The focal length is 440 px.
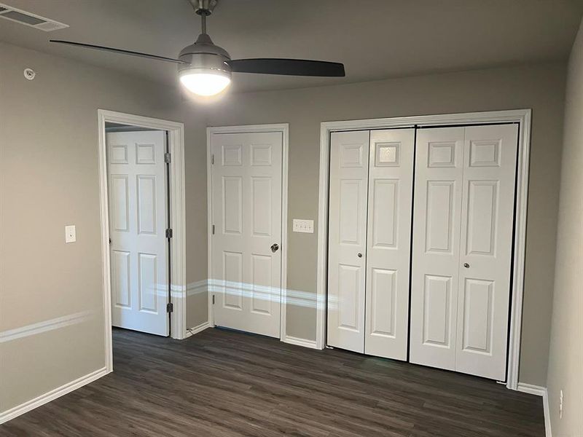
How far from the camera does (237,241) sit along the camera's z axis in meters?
4.37

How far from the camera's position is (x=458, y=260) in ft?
11.3

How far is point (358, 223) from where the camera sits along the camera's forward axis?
3820mm

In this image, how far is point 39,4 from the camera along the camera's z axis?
210 centimetres

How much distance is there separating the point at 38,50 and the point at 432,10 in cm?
245

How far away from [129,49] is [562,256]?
3.00 m

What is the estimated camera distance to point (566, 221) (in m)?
2.49

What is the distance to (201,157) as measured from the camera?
4.35 metres

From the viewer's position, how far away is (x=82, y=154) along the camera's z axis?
10.5 feet

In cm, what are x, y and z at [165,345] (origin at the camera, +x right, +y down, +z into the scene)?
(-118, 118, 408)

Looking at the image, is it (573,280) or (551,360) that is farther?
(551,360)

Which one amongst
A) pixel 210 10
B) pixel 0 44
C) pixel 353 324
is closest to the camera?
pixel 210 10

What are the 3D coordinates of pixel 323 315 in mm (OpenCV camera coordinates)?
(290, 890, 4016)

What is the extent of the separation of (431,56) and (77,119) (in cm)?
251

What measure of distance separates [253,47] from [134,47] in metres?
0.76

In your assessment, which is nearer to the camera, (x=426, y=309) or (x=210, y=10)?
(x=210, y=10)

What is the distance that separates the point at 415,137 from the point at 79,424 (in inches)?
124

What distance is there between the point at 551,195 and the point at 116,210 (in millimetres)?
3770

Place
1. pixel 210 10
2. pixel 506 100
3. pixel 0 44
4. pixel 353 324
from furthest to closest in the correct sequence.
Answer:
pixel 353 324, pixel 506 100, pixel 0 44, pixel 210 10

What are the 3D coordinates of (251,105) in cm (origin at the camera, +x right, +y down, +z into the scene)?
(-39, -108, 418)

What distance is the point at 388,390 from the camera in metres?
3.28

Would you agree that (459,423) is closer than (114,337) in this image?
Yes

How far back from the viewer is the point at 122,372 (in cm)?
352
